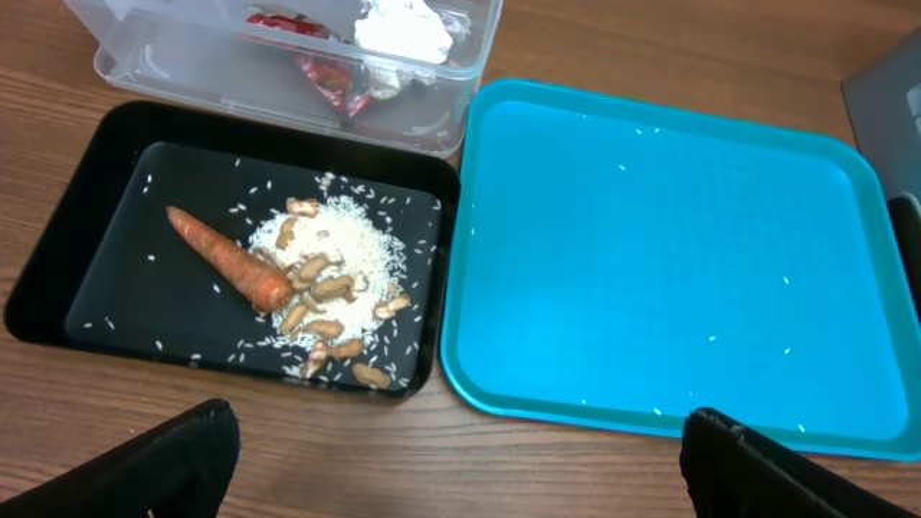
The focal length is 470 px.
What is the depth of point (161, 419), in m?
0.31
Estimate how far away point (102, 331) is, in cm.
32.1
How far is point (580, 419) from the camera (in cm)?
33.2
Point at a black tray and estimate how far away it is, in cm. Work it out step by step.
Pixel: (91, 281)
Edge pixels: (215, 368), (253, 122)
Apparent span = sqrt((253 - 215)^2 + (368 - 122)^2) = 249 px
Real span: about 18.6 cm
Depth = focal length * real span / apparent span = 470 * 18.6 / 249 = 35.1 cm
